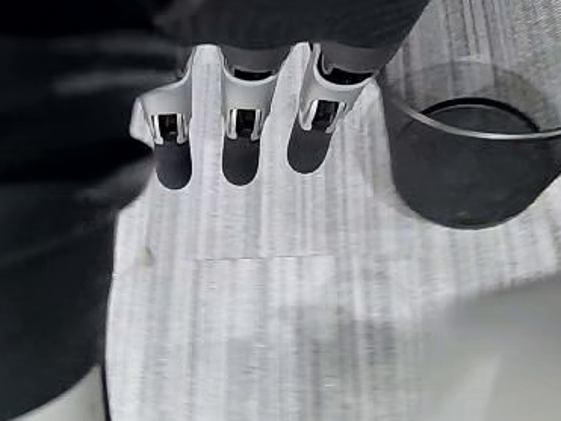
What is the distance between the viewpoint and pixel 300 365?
551mm

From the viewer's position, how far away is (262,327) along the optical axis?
57.3 centimetres

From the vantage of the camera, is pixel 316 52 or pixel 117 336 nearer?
pixel 316 52

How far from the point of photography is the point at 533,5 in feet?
2.06

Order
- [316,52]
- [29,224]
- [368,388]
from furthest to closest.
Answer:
1. [368,388]
2. [316,52]
3. [29,224]

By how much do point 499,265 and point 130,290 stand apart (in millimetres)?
461

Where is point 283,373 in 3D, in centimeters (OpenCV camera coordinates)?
(0.2, 19.4, 55.2)

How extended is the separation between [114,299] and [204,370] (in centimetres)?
17.0

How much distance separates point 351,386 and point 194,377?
19.2 cm

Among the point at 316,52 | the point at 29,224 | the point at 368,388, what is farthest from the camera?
the point at 368,388

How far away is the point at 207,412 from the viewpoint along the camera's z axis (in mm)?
556

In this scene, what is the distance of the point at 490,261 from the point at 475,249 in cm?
1.9

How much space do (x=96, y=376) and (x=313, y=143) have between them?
12.1 centimetres

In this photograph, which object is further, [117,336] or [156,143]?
[117,336]

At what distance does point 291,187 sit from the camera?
62.0 centimetres

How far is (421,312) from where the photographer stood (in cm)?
54.3

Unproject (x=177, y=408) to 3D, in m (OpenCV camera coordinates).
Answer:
(-0.130, 0.249, 0.565)

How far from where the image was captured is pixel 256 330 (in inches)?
22.54

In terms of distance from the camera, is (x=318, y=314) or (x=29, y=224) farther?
(x=318, y=314)

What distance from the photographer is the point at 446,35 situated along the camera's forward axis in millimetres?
642

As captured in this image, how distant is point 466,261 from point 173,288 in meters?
0.36

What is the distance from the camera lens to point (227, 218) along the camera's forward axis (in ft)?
2.05

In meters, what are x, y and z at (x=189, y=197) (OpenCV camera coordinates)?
(-0.132, -0.018, 0.649)
